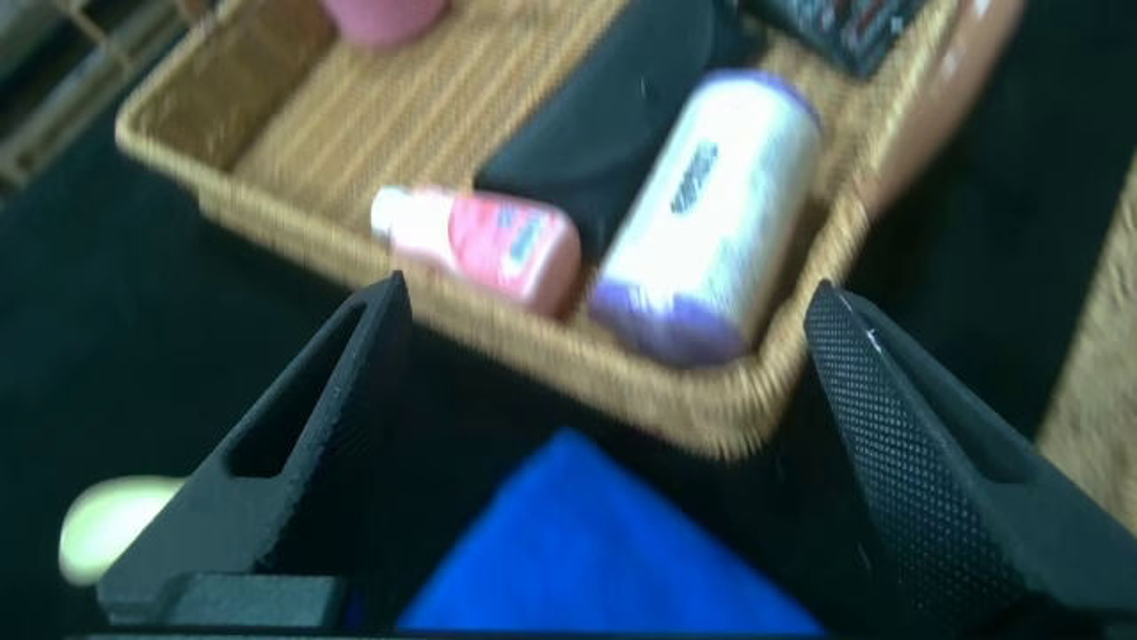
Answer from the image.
- Rotate the picture so its right edge becomes the top. Is the small pink bottle at (500, 239) now below or above the can at (681, 296)?
- Below.
- To put a marker next to the can at (681, 296) on the side farthest from the small pink bottle at (500, 239), should it go on the right or left of the can at (681, 296) in the photo?
- Right.
